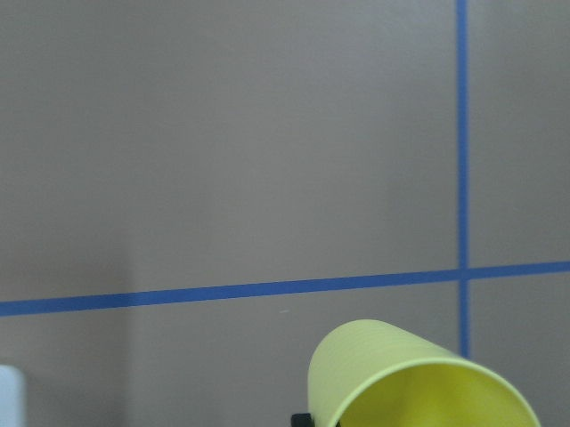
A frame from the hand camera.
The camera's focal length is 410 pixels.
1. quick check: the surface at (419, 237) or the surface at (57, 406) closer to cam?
the surface at (57, 406)
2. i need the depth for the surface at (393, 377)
8.2 inches
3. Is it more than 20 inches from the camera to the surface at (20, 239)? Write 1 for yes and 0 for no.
0
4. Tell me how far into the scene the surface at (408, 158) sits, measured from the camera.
13.2 inches
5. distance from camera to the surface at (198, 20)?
11.5 inches
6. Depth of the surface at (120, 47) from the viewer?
11.1 inches
